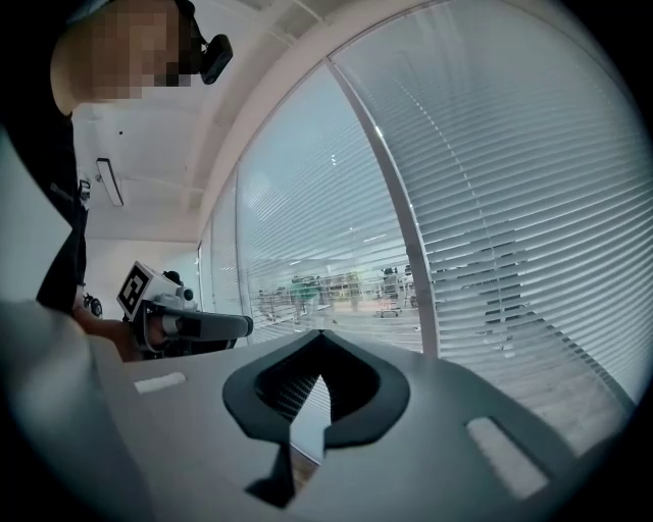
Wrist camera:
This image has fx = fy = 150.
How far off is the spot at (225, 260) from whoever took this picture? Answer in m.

The camera is separated from the spot at (225, 260) by 1.277 metres.

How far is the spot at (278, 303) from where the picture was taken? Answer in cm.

The z-distance from the camera to the spot at (278, 303) is 72.2 centimetres.

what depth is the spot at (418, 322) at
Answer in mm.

Looking through the camera, the spot at (418, 322) is about 325 millimetres away.

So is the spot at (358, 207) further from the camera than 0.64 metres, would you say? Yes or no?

No.

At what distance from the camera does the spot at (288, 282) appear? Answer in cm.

From the lens, the spot at (288, 282) is about 66.4 centimetres away.

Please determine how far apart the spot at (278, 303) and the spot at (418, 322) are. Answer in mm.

The actual distance between the spot at (278, 303) and the spot at (418, 322) is close to 609 millimetres.

